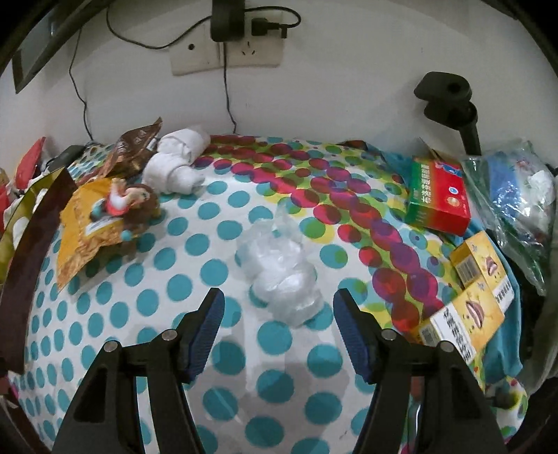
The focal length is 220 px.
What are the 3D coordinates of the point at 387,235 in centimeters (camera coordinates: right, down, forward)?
(10.8, -0.2, 19.3)

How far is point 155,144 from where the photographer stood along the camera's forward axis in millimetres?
263

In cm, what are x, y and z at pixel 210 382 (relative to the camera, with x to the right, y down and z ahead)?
(-4.6, 9.8, 11.6)

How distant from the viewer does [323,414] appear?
0.103 meters

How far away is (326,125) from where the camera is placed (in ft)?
0.940

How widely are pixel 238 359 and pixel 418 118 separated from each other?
36.9 centimetres

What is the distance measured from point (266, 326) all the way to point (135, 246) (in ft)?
0.506

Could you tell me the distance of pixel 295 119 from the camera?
288 millimetres

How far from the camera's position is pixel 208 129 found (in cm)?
32.0

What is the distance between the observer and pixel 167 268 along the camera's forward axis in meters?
0.170

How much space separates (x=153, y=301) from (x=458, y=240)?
314 millimetres

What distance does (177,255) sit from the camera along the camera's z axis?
179 mm

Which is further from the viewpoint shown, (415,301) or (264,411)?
(415,301)

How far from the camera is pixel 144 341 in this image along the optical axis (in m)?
0.129

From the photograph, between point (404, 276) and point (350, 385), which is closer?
point (350, 385)

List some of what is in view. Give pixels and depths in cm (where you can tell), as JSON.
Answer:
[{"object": "crumpled clear plastic bag", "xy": [279, 276]}, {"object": "dotted worktop", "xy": [216, 367], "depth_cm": 12.3}]

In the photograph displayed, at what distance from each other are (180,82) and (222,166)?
0.582 feet

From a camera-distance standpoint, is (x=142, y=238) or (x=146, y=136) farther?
(x=146, y=136)
